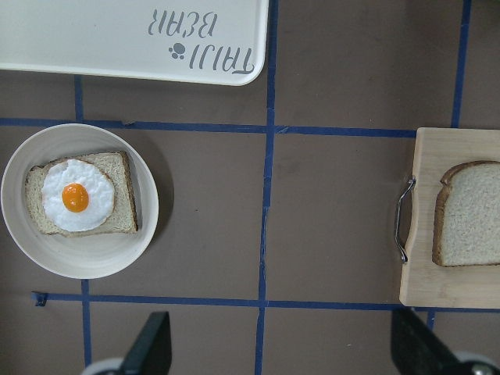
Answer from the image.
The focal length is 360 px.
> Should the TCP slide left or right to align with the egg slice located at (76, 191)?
Left.
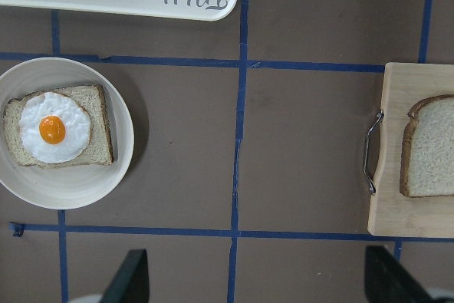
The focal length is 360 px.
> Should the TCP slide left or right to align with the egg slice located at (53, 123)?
Left.
